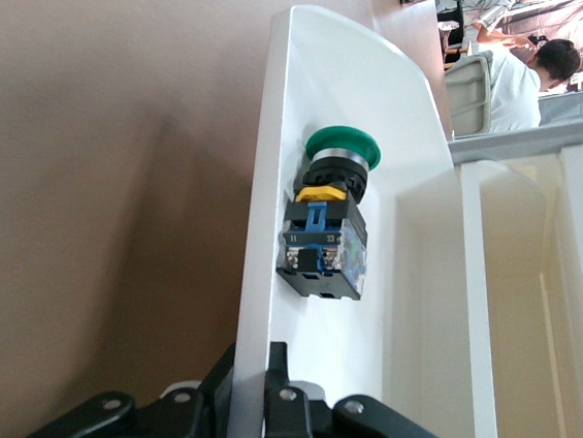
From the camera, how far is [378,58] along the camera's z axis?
235mm

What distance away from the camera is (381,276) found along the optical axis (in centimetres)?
29.5

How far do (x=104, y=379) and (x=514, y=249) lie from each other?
16.35 inches

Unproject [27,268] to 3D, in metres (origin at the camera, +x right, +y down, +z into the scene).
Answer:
(-0.112, 0.021, 0.165)

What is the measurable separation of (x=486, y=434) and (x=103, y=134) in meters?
0.267

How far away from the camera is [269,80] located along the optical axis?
0.188 metres

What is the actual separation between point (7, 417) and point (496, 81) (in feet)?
6.837

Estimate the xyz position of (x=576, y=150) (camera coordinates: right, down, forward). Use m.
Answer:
(0.196, -0.047, 0.278)

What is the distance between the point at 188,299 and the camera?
9.78 inches

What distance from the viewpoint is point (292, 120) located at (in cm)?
22.6

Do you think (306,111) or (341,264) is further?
(306,111)

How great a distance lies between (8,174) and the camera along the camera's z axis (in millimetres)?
160

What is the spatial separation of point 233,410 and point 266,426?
0.131 feet

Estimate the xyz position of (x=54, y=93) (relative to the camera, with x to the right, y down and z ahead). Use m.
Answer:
(-0.109, -0.058, 0.179)

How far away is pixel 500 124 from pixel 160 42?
1920 mm

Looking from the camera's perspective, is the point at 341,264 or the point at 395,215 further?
the point at 395,215

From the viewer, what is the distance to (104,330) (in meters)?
0.197

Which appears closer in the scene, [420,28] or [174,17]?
[174,17]

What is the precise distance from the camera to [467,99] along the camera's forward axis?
188.3cm

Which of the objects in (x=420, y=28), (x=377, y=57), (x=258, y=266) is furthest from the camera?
(x=420, y=28)

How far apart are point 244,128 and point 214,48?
62mm

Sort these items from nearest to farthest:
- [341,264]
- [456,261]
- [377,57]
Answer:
[341,264]
[377,57]
[456,261]

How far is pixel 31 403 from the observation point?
0.540 ft
